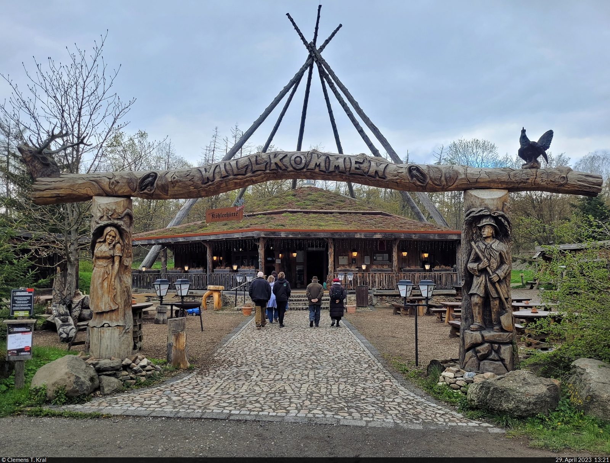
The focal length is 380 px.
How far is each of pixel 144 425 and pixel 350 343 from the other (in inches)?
226

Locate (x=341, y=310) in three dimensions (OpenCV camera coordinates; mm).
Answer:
(1118, 2424, 11570)

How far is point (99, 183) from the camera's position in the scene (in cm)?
597

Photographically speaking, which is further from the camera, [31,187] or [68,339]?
[68,339]

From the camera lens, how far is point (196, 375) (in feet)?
20.9

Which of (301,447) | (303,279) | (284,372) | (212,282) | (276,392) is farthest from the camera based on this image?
(303,279)

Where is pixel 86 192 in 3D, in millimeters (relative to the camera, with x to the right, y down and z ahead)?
(-3466, -616, 5973)

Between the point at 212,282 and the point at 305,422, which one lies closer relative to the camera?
the point at 305,422

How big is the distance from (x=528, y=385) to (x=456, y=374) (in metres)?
1.24

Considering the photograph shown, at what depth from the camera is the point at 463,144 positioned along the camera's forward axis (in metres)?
32.5

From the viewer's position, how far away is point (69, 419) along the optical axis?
4.41 metres

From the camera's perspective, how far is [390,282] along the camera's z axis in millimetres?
17828

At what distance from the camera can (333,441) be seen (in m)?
3.84

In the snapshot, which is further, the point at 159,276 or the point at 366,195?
the point at 366,195

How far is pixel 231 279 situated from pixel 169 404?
13.4m

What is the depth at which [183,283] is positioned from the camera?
10.2 meters

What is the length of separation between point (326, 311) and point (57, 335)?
921 cm

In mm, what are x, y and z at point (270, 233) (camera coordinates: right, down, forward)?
(-1510, 67, 16672)

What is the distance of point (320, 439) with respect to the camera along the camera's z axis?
3.88 metres

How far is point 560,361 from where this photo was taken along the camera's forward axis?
5348 mm

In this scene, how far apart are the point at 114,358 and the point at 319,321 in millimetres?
7738

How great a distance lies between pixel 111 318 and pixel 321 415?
141 inches

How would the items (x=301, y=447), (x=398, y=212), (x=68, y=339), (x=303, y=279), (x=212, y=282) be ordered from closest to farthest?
(x=301, y=447)
(x=68, y=339)
(x=212, y=282)
(x=303, y=279)
(x=398, y=212)
